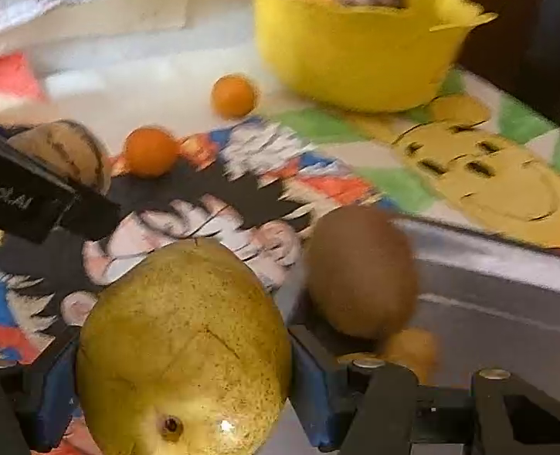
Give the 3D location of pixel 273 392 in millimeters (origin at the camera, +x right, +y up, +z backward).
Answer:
(-1, -32, -111)

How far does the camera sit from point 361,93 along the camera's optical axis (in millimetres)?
435

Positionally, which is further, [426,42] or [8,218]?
[426,42]

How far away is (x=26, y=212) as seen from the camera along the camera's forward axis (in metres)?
0.149

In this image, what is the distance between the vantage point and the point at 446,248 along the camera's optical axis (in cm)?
31.7

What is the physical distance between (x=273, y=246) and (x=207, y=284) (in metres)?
0.195

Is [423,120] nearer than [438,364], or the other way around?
[438,364]

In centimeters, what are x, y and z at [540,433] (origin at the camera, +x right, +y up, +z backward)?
(4.1, -3.1, -7.8)

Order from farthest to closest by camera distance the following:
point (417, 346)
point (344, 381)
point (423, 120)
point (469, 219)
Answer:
point (423, 120)
point (469, 219)
point (417, 346)
point (344, 381)

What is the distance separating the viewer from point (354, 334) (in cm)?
24.9

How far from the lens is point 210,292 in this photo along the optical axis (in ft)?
0.374

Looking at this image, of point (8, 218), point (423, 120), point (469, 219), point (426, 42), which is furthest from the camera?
point (423, 120)

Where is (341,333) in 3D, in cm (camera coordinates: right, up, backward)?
(2.8, -4.7, -25.6)

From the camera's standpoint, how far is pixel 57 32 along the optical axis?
42.6 cm

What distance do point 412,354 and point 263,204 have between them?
5.75 inches

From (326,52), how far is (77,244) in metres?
0.236

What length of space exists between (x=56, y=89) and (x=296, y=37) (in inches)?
7.59

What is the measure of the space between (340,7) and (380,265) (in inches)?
8.40

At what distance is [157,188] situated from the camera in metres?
0.335

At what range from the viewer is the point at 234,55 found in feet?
1.730

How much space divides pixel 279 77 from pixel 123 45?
0.141 meters

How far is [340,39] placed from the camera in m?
0.399

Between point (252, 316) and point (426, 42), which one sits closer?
point (252, 316)
